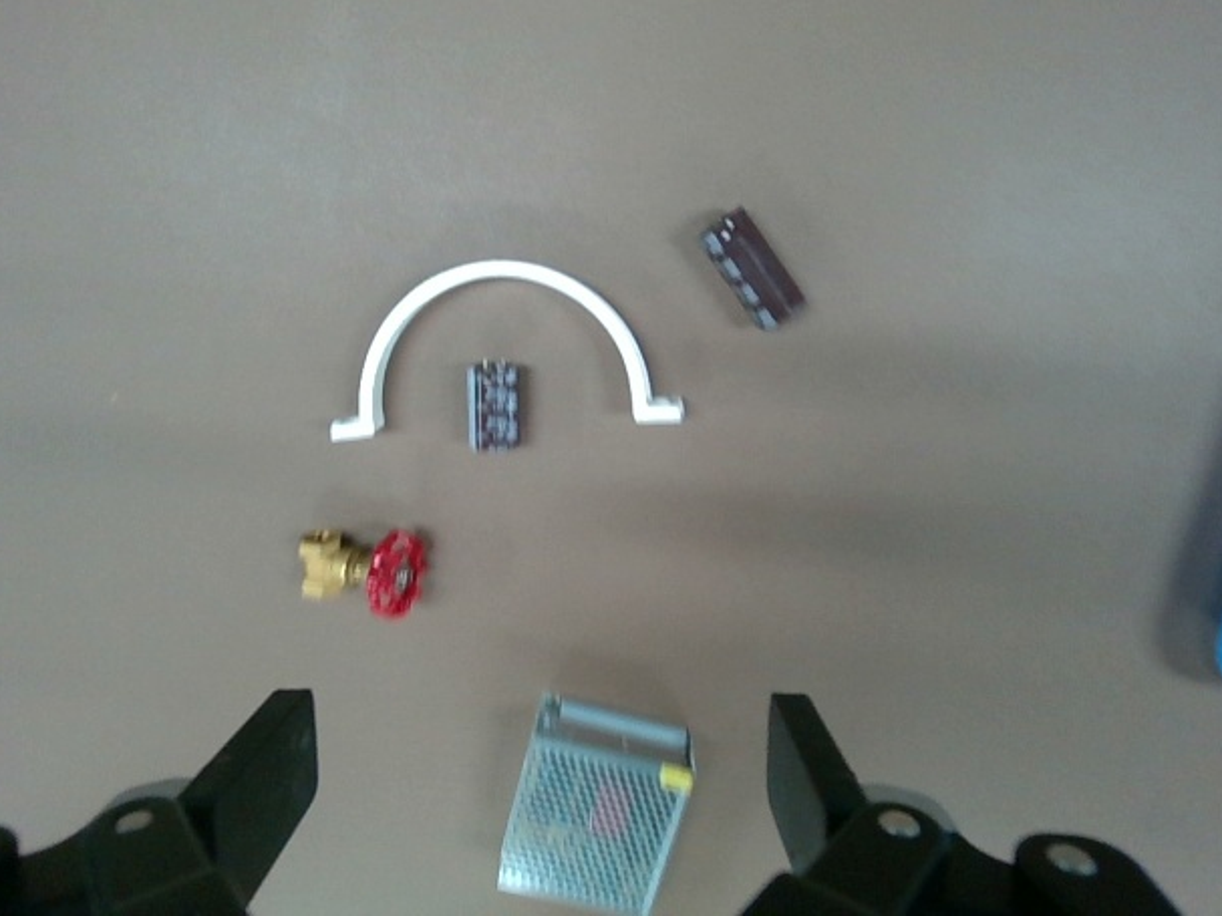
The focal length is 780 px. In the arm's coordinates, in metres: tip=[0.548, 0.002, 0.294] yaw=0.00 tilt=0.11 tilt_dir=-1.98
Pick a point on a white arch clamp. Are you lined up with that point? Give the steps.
White arch clamp: at (653, 411)
Where the gripper would land: (595, 449)
Offset right in the picture ≈ 0.033 m
Offset up in the picture ≈ 0.026 m
Picture right, in the arm's axes = (cos(yaw), sin(yaw)) = (cos(0.00), sin(0.00)) = (1.000, 0.000)
Picture up, in the arm's axes = (-sin(yaw), cos(yaw)) = (0.000, 1.000)
Move = offset right × picture right + offset up × picture up = 0.033 × (1.000, 0.000) + 0.026 × (0.000, 1.000) = (0.033, 0.026) m
Goal = tip + move = (0.548, 0.002) + (0.033, 0.026) = (0.581, 0.028) m
Length of the move = √(0.033² + 0.026²) = 0.042 m
Lined up (within 0.02 m)? 0.042 ≥ 0.02, so no
